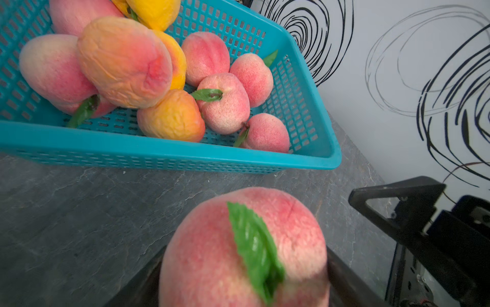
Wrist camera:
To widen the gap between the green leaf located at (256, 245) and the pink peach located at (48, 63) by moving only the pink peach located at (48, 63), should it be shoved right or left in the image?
left

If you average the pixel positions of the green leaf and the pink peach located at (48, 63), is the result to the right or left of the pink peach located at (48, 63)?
right

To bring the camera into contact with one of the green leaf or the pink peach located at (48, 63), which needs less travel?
the green leaf

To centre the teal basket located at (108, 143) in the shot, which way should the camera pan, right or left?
left

